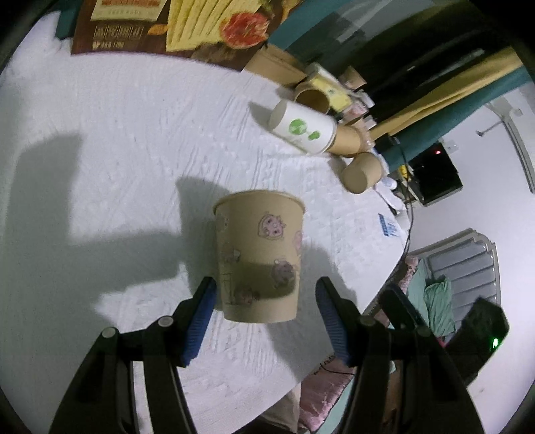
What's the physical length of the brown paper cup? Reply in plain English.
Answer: Based on the photo, the length of the brown paper cup is estimated at 3.3 inches.
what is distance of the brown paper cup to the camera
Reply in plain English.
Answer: Measured from the camera, the brown paper cup is 4.8 inches away.
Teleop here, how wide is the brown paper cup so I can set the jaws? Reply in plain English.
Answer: In reality, the brown paper cup is 2.2 inches wide.
